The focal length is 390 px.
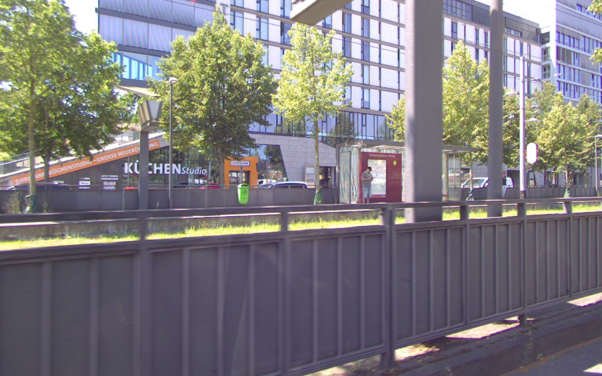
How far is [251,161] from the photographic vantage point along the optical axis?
41.3 m

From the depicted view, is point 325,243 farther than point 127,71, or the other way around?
point 127,71

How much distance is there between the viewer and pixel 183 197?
14095mm

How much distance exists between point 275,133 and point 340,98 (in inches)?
1088

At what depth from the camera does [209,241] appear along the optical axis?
8487mm

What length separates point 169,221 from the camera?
10.9 meters

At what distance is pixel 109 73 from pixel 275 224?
7.03 meters

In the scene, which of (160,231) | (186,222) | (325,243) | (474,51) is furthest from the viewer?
(186,222)

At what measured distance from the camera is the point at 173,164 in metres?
37.5

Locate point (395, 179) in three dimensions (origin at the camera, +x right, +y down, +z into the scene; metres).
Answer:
(4.59, -0.39, 19.16)

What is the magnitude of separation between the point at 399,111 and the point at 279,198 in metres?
23.0

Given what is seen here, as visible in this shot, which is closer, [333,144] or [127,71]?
[127,71]

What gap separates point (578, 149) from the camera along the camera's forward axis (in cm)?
4695

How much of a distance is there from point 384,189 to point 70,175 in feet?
93.0

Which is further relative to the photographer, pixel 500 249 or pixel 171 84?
pixel 171 84

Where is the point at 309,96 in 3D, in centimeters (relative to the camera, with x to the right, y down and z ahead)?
(36, -366, 1613)

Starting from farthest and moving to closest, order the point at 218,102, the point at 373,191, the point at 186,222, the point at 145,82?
the point at 145,82, the point at 218,102, the point at 373,191, the point at 186,222

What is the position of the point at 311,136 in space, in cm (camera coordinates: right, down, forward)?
(121, -579, 4564)

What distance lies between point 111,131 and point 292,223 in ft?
51.9

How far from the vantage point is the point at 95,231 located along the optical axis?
982 cm

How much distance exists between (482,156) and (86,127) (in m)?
23.4

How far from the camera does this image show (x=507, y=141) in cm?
4071

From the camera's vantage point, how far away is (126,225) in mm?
10292
